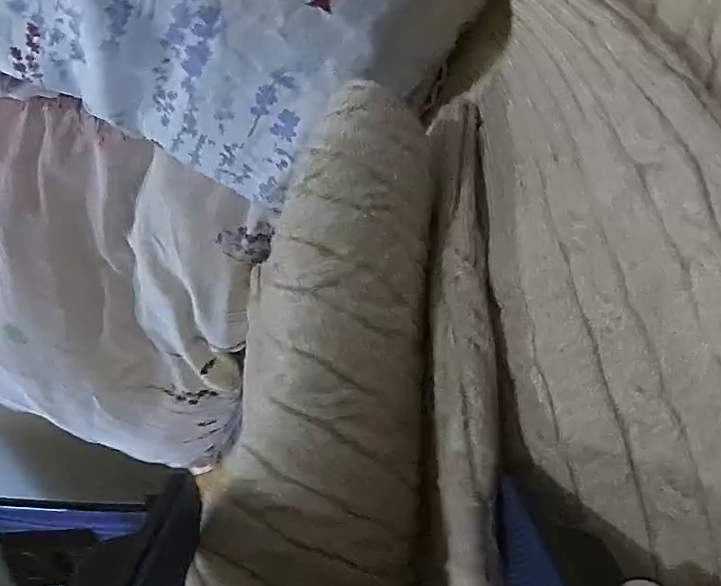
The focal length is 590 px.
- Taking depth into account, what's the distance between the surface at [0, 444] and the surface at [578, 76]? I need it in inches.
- The distance is about 50.6 inches.
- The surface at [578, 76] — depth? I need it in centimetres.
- 11.6 centimetres, roughly.
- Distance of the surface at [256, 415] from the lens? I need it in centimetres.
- About 12.9 centimetres from the camera.
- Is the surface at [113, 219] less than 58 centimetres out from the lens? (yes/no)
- Yes.
